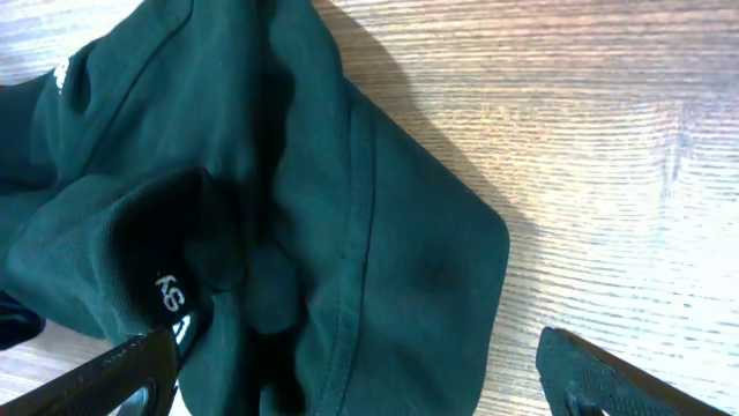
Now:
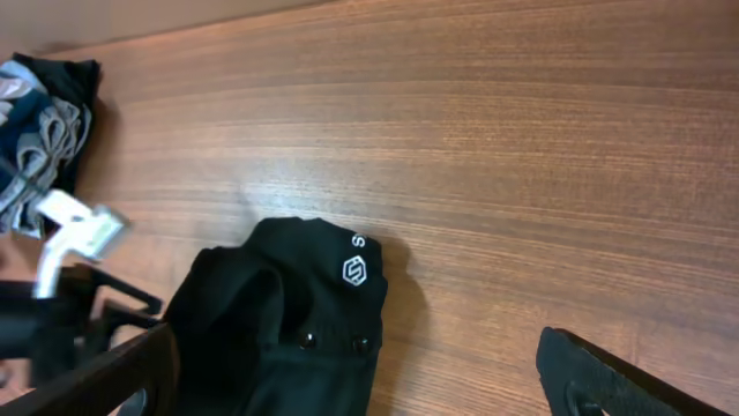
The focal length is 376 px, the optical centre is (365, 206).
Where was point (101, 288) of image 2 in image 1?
out of view
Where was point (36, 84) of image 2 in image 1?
out of view
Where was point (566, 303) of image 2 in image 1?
[552, 91]
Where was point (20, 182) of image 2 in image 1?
out of view
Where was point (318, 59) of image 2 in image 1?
out of view
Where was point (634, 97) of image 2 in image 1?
out of view
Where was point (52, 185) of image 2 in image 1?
out of view
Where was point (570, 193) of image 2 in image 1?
out of view
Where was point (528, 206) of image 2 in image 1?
out of view
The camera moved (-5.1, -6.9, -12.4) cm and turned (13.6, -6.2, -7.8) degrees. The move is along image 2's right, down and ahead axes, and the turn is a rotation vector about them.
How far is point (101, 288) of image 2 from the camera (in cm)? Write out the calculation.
Same point in image 1: out of view, so can't triangulate
Depth ~ 36.0 cm
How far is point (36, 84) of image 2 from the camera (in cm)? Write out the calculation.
Same point in image 1: out of view, so can't triangulate
Depth ~ 48.9 cm
